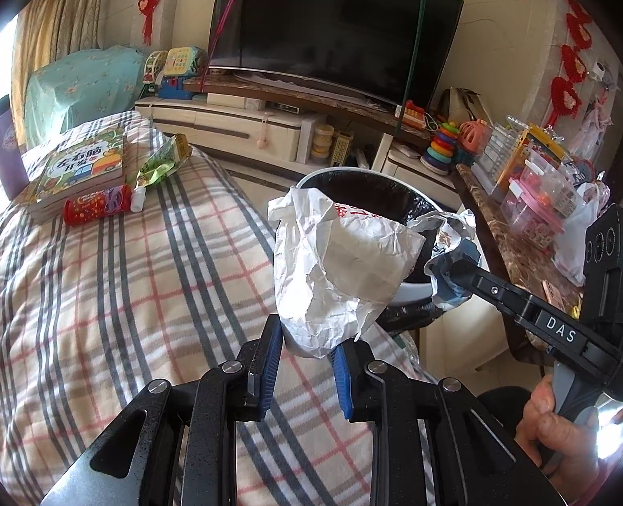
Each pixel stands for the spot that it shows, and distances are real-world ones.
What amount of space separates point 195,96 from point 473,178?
1410 mm

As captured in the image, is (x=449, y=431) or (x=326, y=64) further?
(x=326, y=64)

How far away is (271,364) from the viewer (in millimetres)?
84

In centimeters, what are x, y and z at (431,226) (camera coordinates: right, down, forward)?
(8.0, -1.8, 15.3)

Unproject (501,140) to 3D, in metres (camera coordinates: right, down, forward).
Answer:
(0.566, -0.336, 0.522)

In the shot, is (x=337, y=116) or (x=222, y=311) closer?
(x=222, y=311)

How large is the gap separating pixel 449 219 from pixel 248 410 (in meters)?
0.147

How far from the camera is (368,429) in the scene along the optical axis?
13.4 cm

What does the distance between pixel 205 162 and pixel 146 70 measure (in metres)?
1.531

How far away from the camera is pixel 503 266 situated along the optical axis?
396 mm

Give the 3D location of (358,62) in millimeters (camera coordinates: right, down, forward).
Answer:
(227, -878, 893)

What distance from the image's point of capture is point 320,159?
115.2 cm

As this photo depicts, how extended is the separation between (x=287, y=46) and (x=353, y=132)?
0.577 meters

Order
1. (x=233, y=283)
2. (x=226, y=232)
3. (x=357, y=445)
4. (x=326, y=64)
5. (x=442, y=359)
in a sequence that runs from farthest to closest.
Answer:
(x=326, y=64) → (x=442, y=359) → (x=226, y=232) → (x=233, y=283) → (x=357, y=445)

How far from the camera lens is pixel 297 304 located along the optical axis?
94 millimetres

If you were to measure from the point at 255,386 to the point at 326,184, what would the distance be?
280 millimetres

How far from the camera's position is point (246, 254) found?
216 mm

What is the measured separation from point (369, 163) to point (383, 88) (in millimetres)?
394

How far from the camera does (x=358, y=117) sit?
36.61 inches

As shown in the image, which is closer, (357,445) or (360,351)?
(360,351)

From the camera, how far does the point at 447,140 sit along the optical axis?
33.96 inches

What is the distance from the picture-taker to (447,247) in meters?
0.147

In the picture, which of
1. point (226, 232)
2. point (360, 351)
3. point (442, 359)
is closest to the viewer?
point (360, 351)
